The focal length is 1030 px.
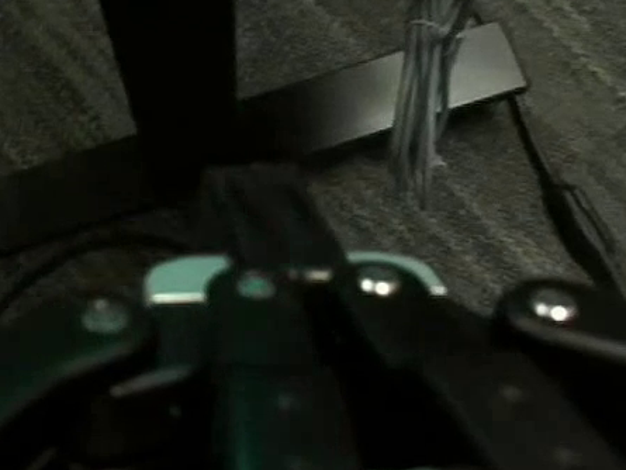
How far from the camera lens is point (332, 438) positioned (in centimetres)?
9.0

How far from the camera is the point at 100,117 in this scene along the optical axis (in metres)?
1.27

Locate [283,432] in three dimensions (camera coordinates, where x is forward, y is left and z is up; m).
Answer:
(0.091, 0.003, -0.017)

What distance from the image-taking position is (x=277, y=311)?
0.12m

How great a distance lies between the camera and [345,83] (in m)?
1.22

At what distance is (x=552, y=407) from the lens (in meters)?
0.10

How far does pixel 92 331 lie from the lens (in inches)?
4.37

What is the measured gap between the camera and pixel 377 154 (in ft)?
4.11

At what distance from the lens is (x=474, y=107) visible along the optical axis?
1.26 m

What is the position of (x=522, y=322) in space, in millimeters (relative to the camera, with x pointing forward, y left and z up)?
(117, -22, -9)

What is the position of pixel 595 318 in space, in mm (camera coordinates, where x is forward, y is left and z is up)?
(118, -29, -9)

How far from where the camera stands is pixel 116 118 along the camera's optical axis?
1277mm
